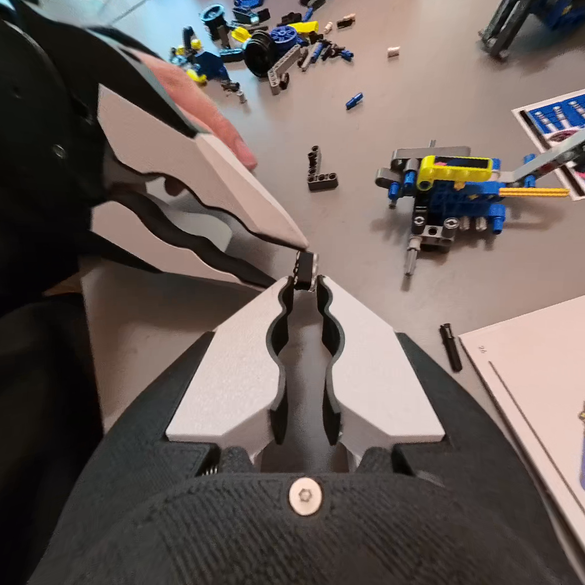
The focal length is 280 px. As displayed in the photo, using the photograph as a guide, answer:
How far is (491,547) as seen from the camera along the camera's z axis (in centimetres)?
4.1

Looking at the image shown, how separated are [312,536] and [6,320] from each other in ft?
0.99

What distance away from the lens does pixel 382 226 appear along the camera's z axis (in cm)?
18.3

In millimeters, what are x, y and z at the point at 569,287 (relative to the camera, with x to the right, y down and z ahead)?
(141, -2, 133)

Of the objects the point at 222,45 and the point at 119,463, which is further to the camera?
the point at 222,45

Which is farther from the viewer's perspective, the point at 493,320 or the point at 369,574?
the point at 493,320

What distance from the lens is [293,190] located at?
223 millimetres

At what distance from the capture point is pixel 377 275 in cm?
16.9

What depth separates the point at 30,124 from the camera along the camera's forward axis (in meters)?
0.13

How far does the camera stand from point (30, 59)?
0.376ft

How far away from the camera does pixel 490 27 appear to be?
0.699ft

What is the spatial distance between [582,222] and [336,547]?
0.652 feet

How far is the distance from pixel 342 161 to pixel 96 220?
17.0cm

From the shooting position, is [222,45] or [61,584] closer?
[61,584]

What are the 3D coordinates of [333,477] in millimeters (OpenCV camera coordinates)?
(8, 35, 50)

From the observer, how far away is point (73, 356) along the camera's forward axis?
8.65 inches

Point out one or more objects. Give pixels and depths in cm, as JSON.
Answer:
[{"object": "grey table", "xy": [368, 294], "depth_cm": 16.6}, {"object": "black L-shaped beam", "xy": [318, 173], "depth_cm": 21.7}, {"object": "black pin", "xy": [450, 346], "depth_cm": 13.5}, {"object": "open instruction booklet", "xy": [564, 419], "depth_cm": 10.8}, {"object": "sticker sheet", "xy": [564, 116], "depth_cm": 17.5}]

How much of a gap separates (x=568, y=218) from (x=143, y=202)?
229 mm
